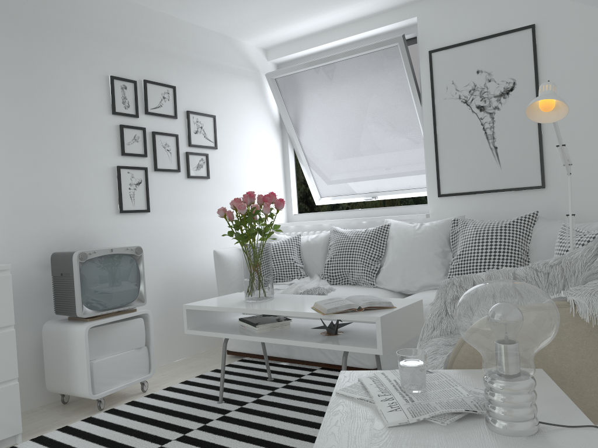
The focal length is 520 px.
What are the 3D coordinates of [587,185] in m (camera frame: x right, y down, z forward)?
(1.81, -0.24, 3.24)

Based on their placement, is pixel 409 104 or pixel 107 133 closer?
pixel 107 133

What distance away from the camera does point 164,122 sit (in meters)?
3.67

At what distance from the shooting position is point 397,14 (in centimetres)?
393

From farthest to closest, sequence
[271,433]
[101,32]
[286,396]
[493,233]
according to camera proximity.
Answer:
[101,32], [493,233], [286,396], [271,433]

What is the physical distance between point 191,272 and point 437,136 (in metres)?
2.06

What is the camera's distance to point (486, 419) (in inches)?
38.5

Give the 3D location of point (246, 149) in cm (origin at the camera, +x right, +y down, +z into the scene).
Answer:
(-44, -63, 438)

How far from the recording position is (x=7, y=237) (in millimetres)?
2768

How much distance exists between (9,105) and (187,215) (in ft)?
4.51

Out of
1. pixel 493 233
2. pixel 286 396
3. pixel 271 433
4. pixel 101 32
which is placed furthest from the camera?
pixel 101 32

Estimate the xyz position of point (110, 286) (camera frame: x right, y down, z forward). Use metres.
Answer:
(-1.03, 0.34, 2.83)

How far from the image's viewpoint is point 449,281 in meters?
2.00

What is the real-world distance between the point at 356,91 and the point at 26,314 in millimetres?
2870

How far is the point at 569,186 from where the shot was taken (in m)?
2.16

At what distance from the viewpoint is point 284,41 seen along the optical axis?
448cm

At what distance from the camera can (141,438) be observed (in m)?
2.32

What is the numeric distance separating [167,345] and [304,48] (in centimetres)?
268

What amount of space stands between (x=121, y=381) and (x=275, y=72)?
281 centimetres

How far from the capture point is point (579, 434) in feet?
3.04

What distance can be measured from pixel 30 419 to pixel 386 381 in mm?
2238

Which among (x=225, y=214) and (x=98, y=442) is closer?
(x=98, y=442)

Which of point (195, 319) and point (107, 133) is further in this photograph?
point (107, 133)
